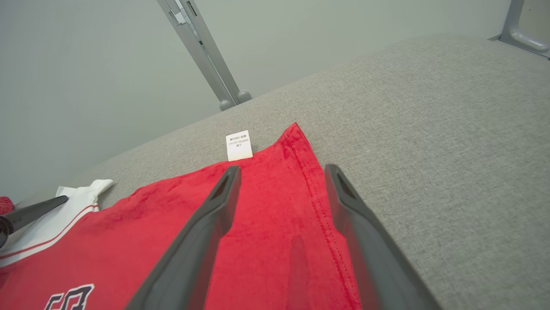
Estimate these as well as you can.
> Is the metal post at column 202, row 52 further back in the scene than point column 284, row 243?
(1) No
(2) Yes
2
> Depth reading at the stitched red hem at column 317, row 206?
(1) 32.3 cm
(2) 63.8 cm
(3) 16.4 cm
3
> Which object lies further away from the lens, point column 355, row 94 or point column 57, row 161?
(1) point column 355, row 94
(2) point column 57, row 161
2
